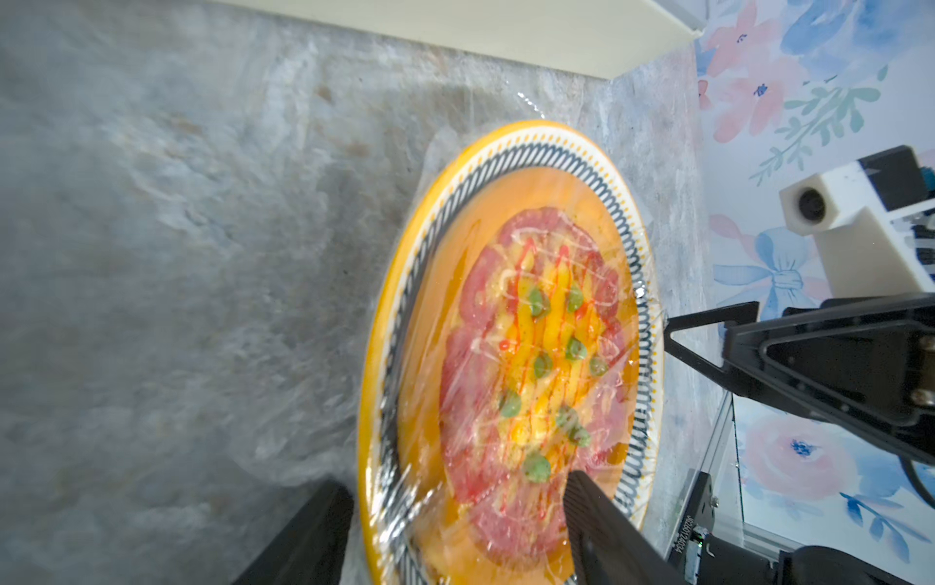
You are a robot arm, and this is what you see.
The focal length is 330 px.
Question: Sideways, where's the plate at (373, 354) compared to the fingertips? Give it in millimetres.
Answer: Left: 20 millimetres

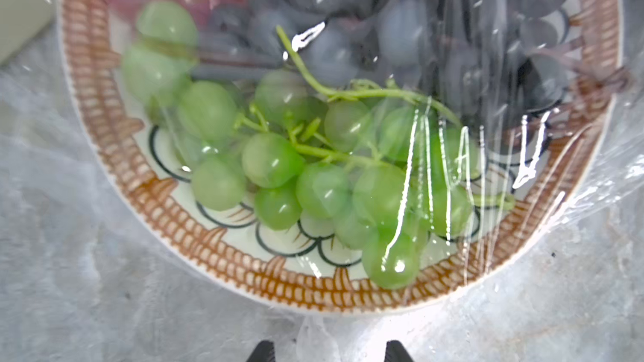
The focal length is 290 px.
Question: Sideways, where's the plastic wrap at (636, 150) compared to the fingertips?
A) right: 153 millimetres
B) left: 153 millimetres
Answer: A)

